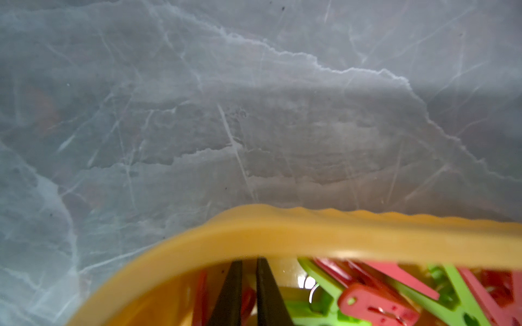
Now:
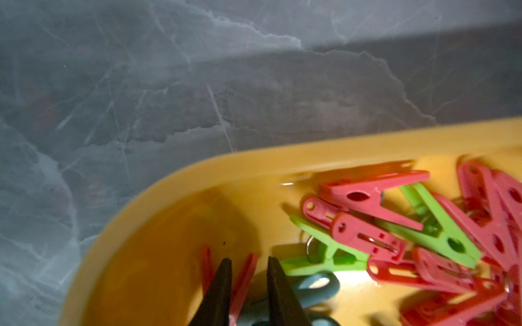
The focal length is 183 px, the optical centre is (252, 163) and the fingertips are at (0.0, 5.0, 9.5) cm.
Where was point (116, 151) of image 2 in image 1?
[120, 174]
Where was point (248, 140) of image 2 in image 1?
[260, 163]
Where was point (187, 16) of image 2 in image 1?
[198, 33]
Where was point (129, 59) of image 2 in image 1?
[136, 77]
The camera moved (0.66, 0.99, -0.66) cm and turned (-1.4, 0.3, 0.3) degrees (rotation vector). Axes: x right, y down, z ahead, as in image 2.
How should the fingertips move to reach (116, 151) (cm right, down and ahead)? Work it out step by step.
Same point in image 1: (120, 174)
Lens distortion: small
Without the rotation = (120, 174) rotated by (1.4, -0.3, -0.3) degrees = (119, 170)
Disparity in y = 170 - 151 = 19 px
Pixels from centre = 170 - 163 = 7 px
Depth = (focal length * move down - pixels from centre * move ahead) / disparity = (183 * 0.99 - 7 * (-0.66)) / 19 = (181.17 - (-4.62)) / 19 = 185.79 / 19 = 9.8 cm
Right of the camera = (x - centre x) * depth / focal length = (116 - 252) * 9.8 / 183 = -7.3 cm
Down from the camera = (y - centre y) * depth / focal length = (151 - 163) * 9.8 / 183 = -0.6 cm
From the fingertips = (right, down, depth) - fingertips = (-7.3, -0.6, 9.8) - (0.0, 5.0, 9.5) = (-7.3, -5.6, 0.3) cm
Between the fingers? no
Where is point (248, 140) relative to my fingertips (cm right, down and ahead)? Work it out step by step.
Same point in image 1: (260, 163)
Lens distortion: small
Without the rotation = (260, 163) rotated by (1.4, -0.3, -0.3) degrees = (259, 158)
Disparity in y = 158 - 140 = 18 px
Pixels from centre = 158 - 163 = -5 px
Depth = (focal length * move down - pixels from centre * move ahead) / disparity = (183 * 0.99 - (-5) * (-0.66)) / 18 = (181.17 - 3.3) / 18 = 177.87 / 18 = 9.9 cm
Right of the camera = (x - centre x) * depth / focal length = (248 - 252) * 9.9 / 183 = -0.2 cm
Down from the camera = (y - centre y) * depth / focal length = (140 - 163) * 9.9 / 183 = -1.2 cm
From the fingertips = (right, down, depth) - fingertips = (-0.2, -1.2, 9.9) - (0.0, 5.0, 9.5) = (-0.2, -6.2, 0.4) cm
Between the fingers? no
